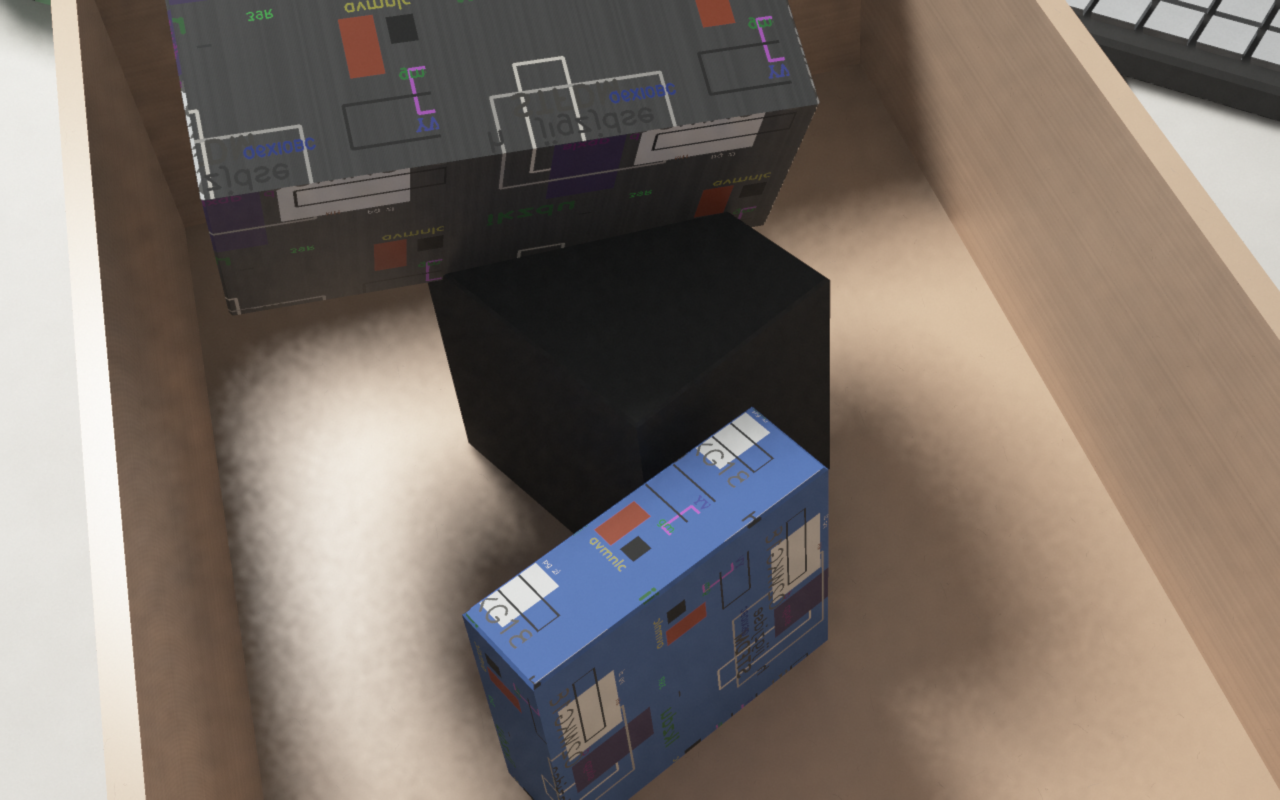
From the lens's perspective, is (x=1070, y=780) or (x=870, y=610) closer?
(x=1070, y=780)

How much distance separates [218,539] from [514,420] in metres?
0.091

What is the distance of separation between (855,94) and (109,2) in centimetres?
25.3

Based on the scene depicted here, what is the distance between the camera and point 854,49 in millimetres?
610

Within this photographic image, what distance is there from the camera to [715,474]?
404 mm

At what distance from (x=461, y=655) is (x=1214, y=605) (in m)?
0.199

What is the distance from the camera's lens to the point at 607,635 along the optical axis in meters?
0.378

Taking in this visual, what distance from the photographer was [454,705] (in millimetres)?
457

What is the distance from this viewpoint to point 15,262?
1.933 feet

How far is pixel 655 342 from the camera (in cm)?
42.7

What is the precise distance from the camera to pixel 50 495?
520mm

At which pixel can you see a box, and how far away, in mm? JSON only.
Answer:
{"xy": [633, 356], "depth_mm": 425}

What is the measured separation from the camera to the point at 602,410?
0.420 metres

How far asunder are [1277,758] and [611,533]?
0.174m

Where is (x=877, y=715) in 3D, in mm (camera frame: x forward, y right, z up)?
(445, 62, -82)

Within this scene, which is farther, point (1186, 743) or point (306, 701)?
point (306, 701)

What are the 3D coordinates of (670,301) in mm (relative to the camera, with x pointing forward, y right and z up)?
(436, 8, 25)

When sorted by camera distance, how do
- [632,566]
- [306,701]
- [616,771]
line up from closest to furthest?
[632,566]
[616,771]
[306,701]
